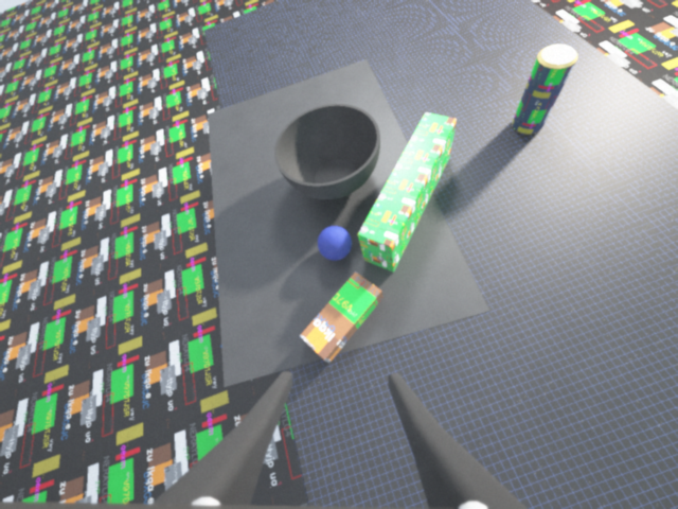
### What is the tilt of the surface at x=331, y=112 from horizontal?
85°

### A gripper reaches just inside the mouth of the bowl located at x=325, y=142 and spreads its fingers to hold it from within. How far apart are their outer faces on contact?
17.4 centimeters

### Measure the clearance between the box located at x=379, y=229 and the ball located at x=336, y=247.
2.4 centimeters

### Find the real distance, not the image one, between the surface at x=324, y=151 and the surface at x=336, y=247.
23.5 centimeters

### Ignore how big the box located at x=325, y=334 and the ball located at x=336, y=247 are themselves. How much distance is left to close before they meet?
3.8 centimeters

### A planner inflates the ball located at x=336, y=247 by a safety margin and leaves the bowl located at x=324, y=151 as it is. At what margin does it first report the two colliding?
5.0 centimeters

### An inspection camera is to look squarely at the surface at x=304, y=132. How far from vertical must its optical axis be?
76°

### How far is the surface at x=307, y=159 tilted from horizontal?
50°

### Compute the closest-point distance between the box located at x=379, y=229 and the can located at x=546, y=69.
13.2 centimeters

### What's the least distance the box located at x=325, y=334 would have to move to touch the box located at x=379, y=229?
3.5 centimeters

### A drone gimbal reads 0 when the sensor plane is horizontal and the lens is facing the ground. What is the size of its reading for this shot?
28°

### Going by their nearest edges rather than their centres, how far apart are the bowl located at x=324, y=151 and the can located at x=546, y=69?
25.4 centimeters

